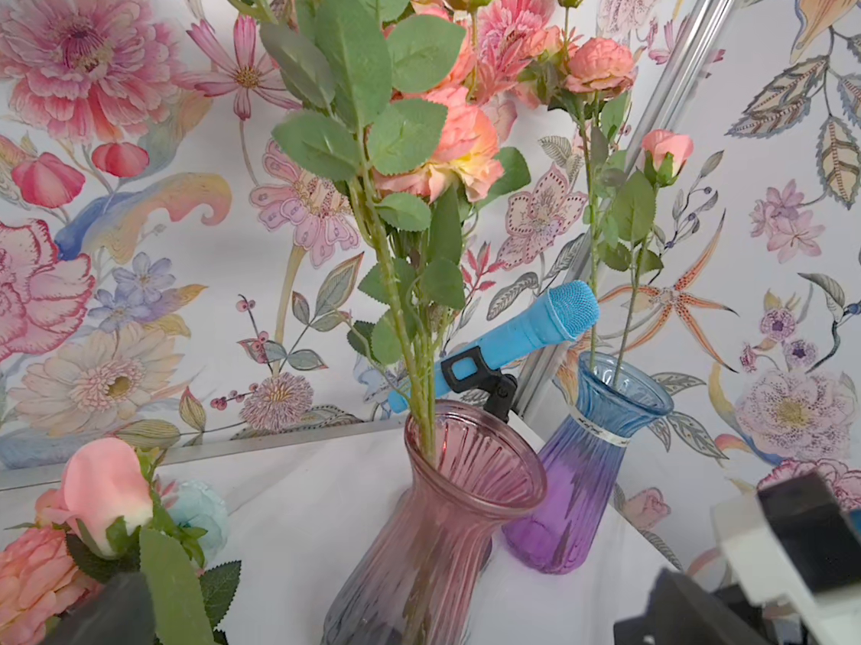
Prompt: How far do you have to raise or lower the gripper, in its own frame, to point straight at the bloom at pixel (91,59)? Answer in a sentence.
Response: In the gripper's own frame, the vertical correction needed to align with the bloom at pixel (91,59) is 74 mm up.

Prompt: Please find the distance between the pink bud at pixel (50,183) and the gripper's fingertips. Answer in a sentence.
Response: The pink bud at pixel (50,183) sits 421 mm from the gripper's fingertips.

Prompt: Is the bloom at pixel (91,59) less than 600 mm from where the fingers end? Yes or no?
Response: Yes

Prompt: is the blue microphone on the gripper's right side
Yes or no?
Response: Yes

